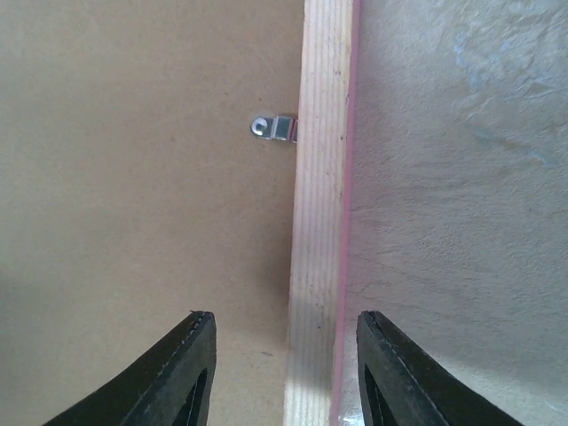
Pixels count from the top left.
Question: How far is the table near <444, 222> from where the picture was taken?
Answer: 11.3 cm or so.

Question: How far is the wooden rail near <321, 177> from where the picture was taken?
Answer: 10.8 cm or so.

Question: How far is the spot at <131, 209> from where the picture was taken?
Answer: 14.1 cm or so.

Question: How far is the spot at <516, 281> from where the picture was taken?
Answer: 10.7 cm or so.

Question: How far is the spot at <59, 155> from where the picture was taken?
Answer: 15.3 cm or so.

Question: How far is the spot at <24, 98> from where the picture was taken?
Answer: 16.0 cm or so.

